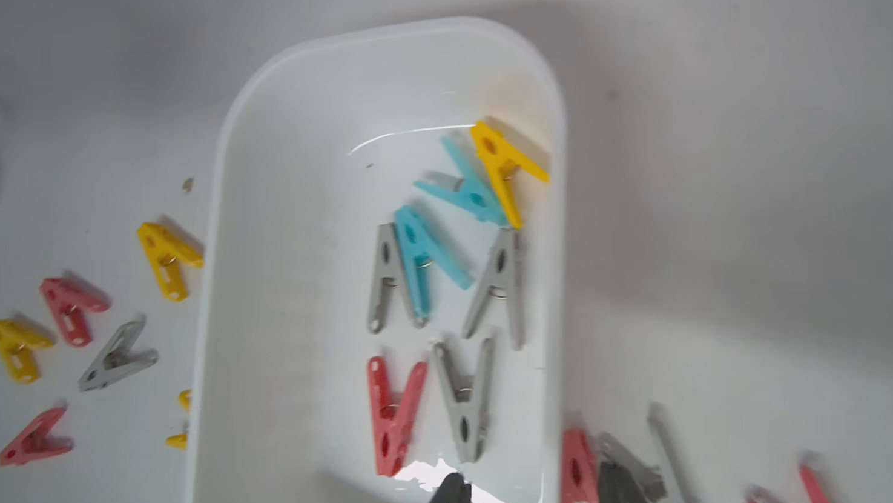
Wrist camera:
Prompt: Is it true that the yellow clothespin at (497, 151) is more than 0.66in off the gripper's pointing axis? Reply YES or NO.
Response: YES

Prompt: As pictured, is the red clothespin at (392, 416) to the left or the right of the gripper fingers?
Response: Left

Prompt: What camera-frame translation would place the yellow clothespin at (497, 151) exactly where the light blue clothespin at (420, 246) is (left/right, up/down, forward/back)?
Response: Left: 1.6in, down: 1.7in and forward: 0.4in

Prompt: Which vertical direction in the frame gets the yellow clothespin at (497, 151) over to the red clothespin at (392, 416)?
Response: Down

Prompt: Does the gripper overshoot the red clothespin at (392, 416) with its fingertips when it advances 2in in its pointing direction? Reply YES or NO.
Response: NO

